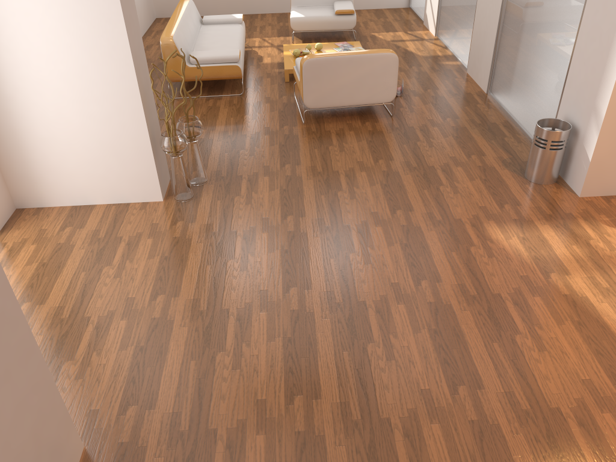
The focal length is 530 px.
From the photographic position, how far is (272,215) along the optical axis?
3.92m

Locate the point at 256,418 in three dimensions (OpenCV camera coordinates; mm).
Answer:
(-241, 879, 2501)

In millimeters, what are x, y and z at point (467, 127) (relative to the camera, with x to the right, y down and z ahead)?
(1516, -979, 5063)

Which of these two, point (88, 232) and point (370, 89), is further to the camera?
point (370, 89)

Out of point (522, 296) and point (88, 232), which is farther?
point (88, 232)

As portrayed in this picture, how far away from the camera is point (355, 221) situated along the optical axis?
12.6ft

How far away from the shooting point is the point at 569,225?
371 cm

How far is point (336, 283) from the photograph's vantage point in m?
3.27

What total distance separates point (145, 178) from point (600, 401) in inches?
127

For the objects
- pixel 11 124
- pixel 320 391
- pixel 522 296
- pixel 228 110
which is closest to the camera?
pixel 320 391

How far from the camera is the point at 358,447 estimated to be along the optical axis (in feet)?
7.75

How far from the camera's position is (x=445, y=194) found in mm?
4095

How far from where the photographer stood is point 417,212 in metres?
3.90

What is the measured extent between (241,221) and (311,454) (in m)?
1.92

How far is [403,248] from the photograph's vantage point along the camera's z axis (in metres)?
3.54

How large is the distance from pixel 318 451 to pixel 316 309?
0.90 meters

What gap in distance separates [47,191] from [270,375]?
2.44 metres

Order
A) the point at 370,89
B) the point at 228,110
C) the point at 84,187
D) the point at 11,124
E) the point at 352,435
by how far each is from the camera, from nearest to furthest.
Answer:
1. the point at 352,435
2. the point at 11,124
3. the point at 84,187
4. the point at 370,89
5. the point at 228,110

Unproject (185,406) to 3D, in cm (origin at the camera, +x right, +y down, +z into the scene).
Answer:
(-59, 85, 256)

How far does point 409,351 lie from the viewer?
9.22 ft

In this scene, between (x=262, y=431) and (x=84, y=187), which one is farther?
(x=84, y=187)

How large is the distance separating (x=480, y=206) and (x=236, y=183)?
190cm

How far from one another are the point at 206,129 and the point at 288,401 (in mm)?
3326
